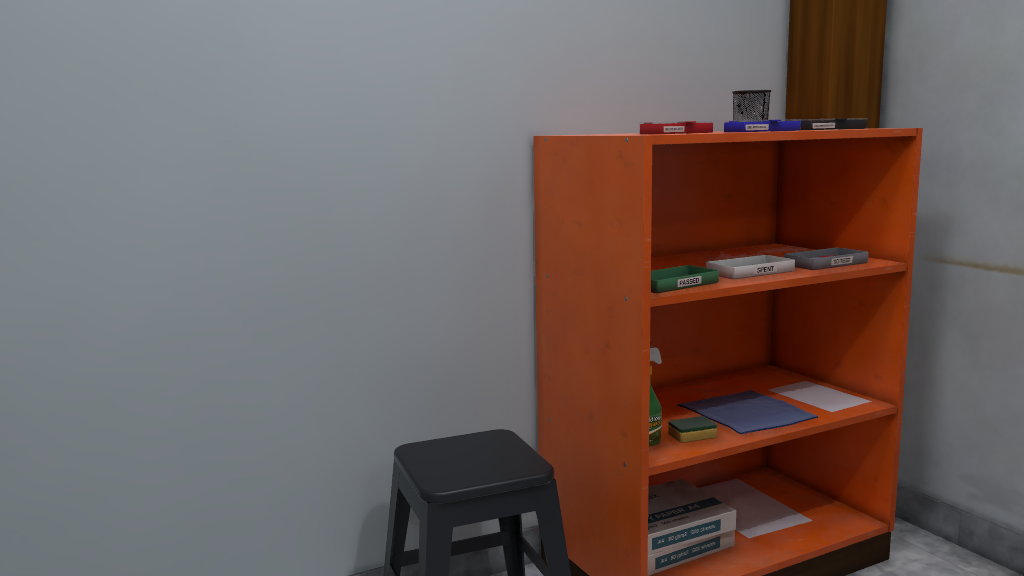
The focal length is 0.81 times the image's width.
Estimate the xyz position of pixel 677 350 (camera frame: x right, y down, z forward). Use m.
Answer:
(0.453, 0.171, 2.273)

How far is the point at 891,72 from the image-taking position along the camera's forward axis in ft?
7.41

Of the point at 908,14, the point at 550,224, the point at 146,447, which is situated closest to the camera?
the point at 146,447

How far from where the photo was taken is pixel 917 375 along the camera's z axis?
2.29m

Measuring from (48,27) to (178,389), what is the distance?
72.4 cm

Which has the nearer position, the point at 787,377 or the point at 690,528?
the point at 690,528

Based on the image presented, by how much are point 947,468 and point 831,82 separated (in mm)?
1078

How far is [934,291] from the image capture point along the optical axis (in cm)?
221.3

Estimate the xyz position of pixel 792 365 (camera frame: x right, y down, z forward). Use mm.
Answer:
(799, 221, 2368)

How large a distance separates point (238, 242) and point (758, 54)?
1460 millimetres

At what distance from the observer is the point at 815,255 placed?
205.3cm

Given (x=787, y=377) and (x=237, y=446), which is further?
(x=787, y=377)

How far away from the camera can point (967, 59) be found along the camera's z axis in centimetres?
206.5

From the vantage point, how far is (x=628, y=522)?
5.839ft

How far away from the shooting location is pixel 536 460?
5.582 feet

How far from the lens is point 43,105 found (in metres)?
1.51

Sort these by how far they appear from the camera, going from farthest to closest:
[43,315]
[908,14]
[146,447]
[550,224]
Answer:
[908,14], [550,224], [146,447], [43,315]

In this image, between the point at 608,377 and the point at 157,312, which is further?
the point at 608,377

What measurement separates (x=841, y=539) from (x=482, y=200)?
4.001 ft

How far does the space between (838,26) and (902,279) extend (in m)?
0.68

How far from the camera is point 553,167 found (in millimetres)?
1902

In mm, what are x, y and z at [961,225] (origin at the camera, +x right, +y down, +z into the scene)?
(1149, -160, 2125)

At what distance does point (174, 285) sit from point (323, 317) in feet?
1.03
